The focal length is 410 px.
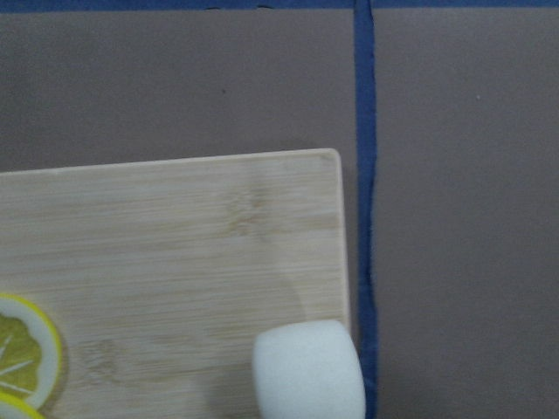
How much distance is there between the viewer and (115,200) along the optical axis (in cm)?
17.1

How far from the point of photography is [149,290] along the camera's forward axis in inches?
6.73

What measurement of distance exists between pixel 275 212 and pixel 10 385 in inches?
5.08

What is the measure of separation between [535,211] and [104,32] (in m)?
0.222

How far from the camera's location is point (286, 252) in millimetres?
173

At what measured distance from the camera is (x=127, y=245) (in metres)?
0.171

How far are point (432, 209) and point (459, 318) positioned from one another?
0.175 feet

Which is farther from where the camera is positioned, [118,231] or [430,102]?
[430,102]

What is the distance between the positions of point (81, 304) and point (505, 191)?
0.199m

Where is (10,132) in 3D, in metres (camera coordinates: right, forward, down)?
(-0.124, 0.186, -0.036)

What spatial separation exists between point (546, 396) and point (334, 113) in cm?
17.1

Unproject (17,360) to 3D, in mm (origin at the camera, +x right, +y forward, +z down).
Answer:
(-107, 165, 61)

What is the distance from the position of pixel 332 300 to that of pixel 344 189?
5.2cm

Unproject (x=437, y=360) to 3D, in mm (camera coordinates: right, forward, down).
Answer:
(75, 192, 71)

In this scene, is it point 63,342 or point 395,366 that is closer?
point 63,342

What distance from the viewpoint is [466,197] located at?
194 mm

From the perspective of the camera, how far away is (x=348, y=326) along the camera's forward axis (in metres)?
0.175

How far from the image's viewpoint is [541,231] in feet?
0.643

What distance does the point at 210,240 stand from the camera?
0.565 feet

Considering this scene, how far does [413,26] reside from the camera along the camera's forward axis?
0.194 meters

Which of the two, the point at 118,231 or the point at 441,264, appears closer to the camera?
the point at 118,231
